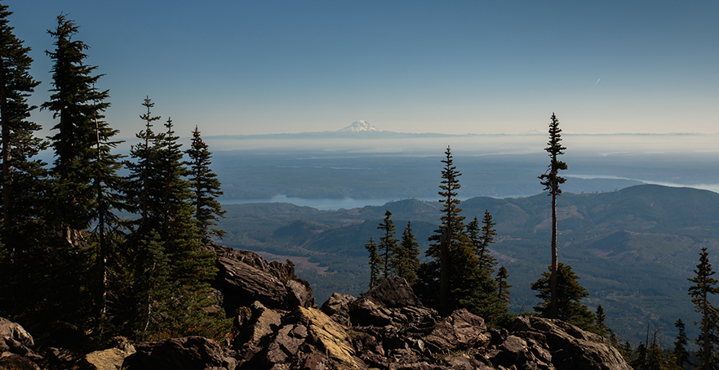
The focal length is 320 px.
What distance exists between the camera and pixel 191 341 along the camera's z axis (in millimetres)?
13516

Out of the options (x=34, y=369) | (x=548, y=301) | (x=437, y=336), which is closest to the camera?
(x=34, y=369)

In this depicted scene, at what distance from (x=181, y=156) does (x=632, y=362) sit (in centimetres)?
5843

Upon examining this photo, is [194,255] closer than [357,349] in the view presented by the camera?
No

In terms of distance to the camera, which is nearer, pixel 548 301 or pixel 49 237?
pixel 49 237

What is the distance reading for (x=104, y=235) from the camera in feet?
60.5

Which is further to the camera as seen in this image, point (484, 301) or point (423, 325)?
point (484, 301)

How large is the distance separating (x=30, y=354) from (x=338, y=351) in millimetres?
12830

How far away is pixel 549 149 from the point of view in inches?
1072

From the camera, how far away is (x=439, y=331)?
1886 cm

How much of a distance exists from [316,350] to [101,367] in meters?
8.53

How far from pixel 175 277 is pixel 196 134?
18.1m

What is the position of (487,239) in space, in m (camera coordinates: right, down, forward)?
(18.20, 7.77, 45.56)

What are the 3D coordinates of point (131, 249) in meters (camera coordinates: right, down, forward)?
(-13.30, 3.77, 18.73)

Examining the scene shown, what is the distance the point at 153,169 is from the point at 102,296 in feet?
24.4

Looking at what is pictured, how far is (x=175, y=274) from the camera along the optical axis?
1912 centimetres

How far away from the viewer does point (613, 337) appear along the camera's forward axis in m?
58.7

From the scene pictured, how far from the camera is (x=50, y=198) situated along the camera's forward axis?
17859 millimetres

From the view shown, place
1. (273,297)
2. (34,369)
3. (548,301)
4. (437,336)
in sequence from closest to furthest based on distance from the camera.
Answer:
1. (34,369)
2. (437,336)
3. (273,297)
4. (548,301)

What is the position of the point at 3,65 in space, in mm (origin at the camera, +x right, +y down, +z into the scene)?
(-20441, -6845, 18422)

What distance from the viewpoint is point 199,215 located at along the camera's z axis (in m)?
32.2

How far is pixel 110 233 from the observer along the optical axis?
18.5 metres

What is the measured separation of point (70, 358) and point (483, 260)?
1619 inches
